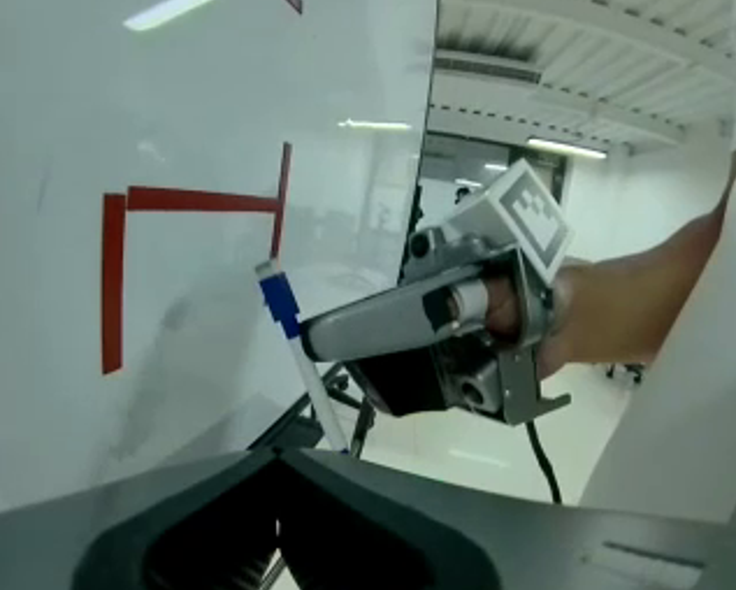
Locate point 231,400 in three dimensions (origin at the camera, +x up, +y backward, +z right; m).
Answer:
(-0.081, -0.241, -0.099)

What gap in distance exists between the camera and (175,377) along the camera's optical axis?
0.571 ft

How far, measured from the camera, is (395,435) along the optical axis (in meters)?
2.706

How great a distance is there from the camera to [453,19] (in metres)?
2.633

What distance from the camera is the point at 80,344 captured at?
0.110 meters

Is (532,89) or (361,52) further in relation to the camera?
(532,89)

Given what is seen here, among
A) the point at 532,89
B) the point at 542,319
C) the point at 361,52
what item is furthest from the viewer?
the point at 532,89

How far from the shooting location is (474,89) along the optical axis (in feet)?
12.539

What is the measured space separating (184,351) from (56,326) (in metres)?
0.083

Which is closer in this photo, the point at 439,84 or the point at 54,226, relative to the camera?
the point at 54,226

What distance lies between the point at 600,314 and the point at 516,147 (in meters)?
5.681

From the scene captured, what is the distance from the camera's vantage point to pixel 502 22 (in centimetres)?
254.4

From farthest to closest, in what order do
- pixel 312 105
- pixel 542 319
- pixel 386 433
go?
pixel 386 433 > pixel 312 105 > pixel 542 319

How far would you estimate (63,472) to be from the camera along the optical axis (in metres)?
0.109

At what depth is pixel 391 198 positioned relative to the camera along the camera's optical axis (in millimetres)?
603

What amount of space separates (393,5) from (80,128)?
48.0cm

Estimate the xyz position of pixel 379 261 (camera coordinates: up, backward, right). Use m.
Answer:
(0.060, -0.627, 0.022)

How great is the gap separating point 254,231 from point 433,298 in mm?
121

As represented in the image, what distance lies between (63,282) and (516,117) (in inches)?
215.79

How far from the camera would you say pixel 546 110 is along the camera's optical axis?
408.7 centimetres

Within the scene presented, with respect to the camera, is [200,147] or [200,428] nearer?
[200,147]

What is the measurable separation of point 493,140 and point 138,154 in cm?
577.5

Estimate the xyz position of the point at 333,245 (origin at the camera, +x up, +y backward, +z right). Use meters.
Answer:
(0.054, -0.372, -0.036)
